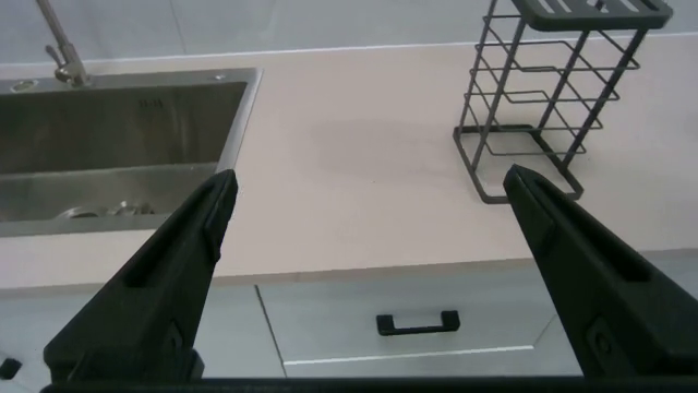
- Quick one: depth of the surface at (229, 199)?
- 0.122 meters
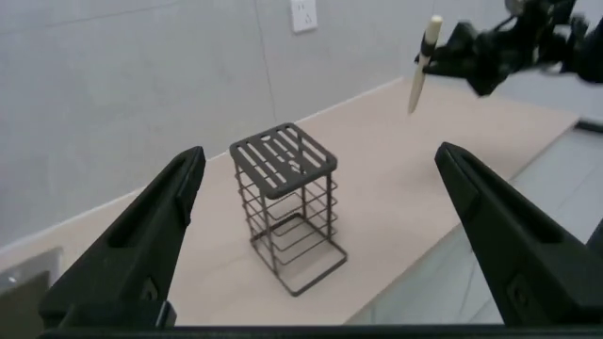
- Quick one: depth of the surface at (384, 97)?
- 1.057 meters
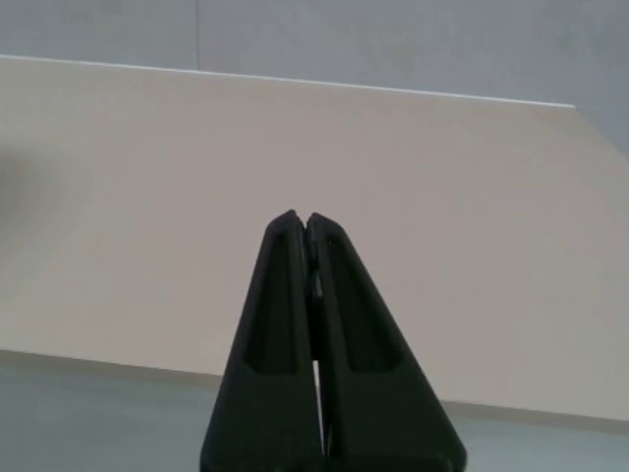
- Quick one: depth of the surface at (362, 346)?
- 0.083 meters
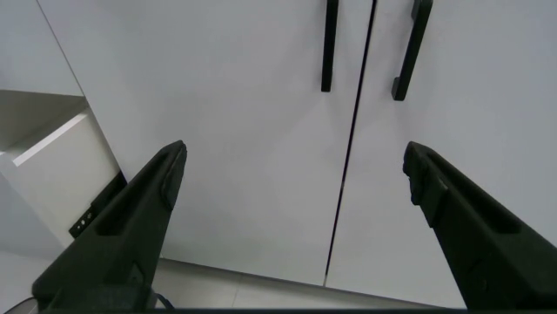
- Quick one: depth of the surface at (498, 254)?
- 0.070 meters
